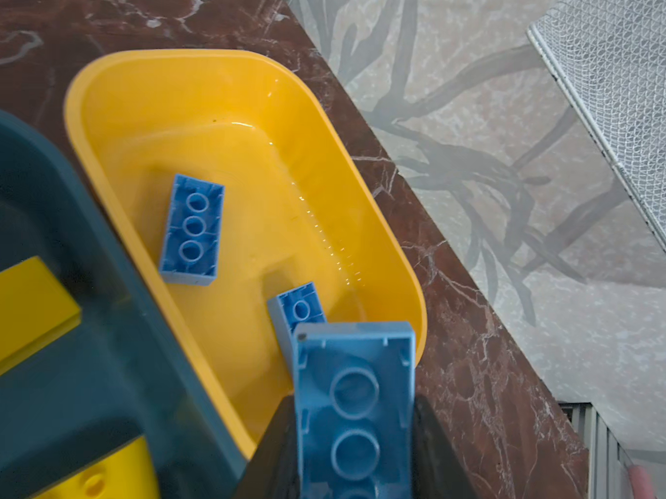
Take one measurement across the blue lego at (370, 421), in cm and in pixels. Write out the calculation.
Actual span: about 2.9 cm
Edges: (297, 421), (411, 421)
Apparent span = 411 - 297 = 114 px
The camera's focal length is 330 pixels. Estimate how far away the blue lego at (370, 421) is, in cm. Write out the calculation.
Distance = focal length * actual span / apparent span = 330 * 2.9 / 114 = 8.4 cm
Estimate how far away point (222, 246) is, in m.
0.240
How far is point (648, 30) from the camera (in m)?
0.289
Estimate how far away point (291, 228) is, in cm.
28.3
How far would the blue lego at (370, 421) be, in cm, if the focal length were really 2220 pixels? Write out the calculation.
Distance = focal length * actual span / apparent span = 2220 * 2.9 / 114 = 56.5 cm
